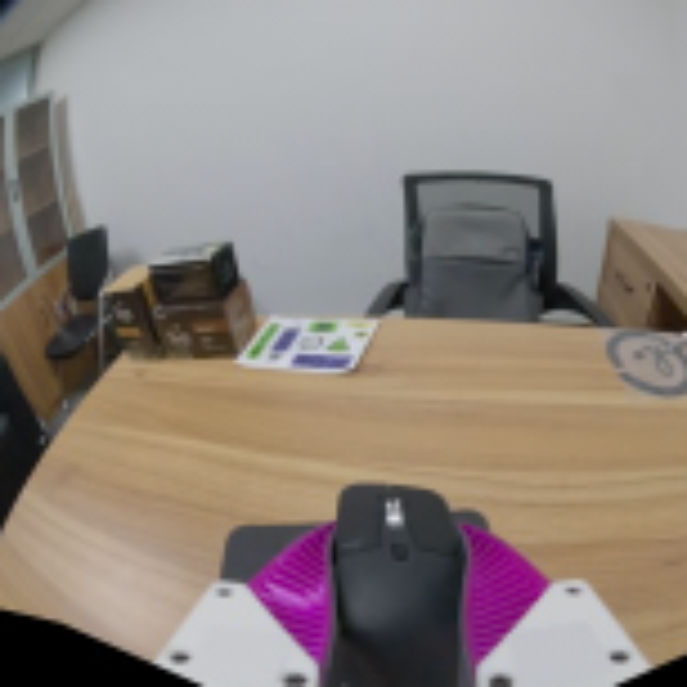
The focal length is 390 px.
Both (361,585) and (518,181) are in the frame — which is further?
(518,181)

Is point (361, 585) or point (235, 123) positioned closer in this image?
point (361, 585)

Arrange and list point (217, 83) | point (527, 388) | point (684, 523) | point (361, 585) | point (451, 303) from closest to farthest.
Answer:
point (361, 585)
point (684, 523)
point (527, 388)
point (451, 303)
point (217, 83)

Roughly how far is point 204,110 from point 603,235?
192.0 centimetres

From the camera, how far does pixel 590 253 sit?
1.455m

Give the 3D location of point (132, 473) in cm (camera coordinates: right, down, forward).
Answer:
(-28.6, 15.9, 44.2)

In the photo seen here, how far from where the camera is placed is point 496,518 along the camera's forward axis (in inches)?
12.91

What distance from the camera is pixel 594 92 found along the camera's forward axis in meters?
1.069

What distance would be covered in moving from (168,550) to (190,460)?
12.7 cm

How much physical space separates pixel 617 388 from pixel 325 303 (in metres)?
1.626

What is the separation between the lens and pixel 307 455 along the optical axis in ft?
1.428

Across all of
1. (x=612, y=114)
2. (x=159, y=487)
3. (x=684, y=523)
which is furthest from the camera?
(x=612, y=114)

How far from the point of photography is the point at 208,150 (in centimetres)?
166.1

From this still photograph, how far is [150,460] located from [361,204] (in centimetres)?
145.0

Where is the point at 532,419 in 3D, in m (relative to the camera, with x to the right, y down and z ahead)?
(0.223, 0.089, 0.424)

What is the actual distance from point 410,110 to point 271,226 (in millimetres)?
835

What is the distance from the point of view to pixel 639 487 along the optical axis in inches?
12.17

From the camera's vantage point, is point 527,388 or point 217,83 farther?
point 217,83

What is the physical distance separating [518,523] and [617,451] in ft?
0.524

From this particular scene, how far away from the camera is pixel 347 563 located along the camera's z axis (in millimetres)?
111

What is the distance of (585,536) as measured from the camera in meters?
0.285

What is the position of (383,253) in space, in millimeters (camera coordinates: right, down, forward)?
(174, -410, 1753)

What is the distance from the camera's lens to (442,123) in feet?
4.475
